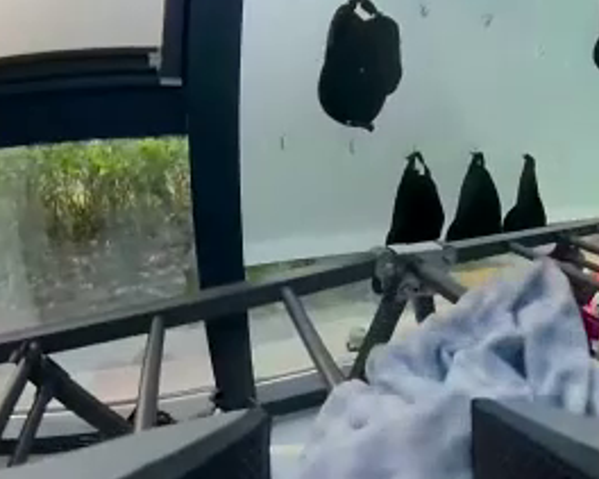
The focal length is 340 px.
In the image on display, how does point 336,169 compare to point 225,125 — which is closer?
point 225,125

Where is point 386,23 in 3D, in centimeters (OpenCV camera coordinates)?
(16.4, -44.3, 61.7)

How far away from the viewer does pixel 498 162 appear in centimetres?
80.2

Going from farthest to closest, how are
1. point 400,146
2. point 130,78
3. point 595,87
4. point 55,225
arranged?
point 595,87
point 400,146
point 55,225
point 130,78

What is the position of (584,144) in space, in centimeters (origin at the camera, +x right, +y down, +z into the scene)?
(95.3, -33.4, 89.8)

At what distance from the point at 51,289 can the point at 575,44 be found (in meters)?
1.501

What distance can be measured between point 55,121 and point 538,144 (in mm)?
1138

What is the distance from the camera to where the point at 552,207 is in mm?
929

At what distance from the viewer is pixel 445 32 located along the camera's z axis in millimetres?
654

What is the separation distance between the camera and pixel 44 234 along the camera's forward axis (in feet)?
1.940

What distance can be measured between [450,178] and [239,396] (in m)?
0.662

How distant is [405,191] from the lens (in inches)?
28.60

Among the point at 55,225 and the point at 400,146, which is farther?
the point at 400,146

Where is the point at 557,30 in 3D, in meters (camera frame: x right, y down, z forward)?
(0.722, -0.623, 0.730)

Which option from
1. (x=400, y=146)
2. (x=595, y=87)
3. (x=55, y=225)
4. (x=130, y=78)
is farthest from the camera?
(x=595, y=87)

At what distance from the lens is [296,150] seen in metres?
0.656

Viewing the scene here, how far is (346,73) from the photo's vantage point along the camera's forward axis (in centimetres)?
63.1

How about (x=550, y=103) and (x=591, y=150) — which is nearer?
(x=550, y=103)

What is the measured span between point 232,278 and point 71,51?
0.441m

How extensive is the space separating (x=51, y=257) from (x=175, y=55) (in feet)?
1.429

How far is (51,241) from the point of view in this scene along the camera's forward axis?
0.598 meters

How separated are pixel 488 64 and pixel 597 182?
29.17 inches

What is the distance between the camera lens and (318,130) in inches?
25.79
